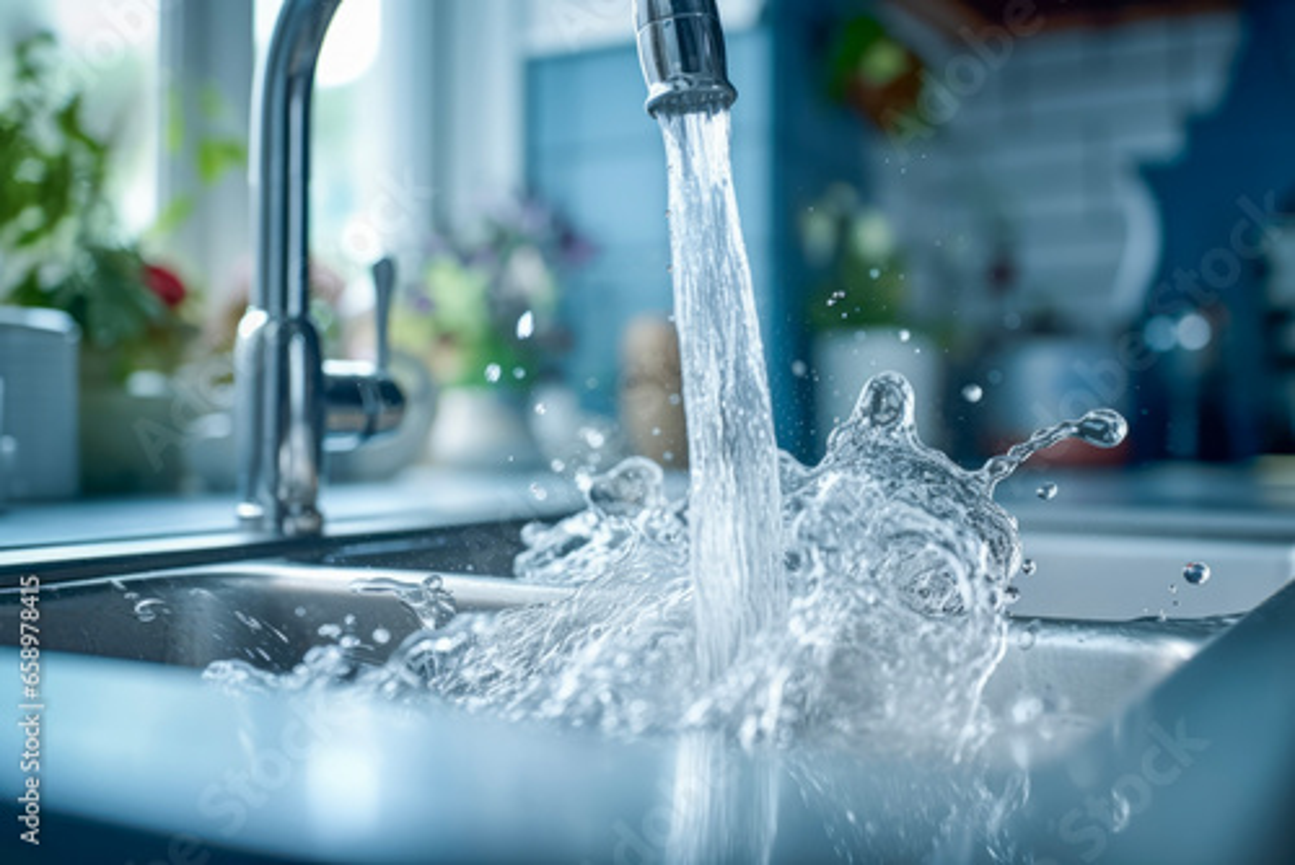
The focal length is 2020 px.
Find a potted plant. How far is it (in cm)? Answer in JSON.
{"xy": [490, 327], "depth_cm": 200.7}
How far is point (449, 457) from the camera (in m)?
1.96
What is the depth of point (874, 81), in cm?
250.4
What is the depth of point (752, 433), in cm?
116.2
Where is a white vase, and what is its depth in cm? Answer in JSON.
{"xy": [866, 363], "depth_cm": 194.3}
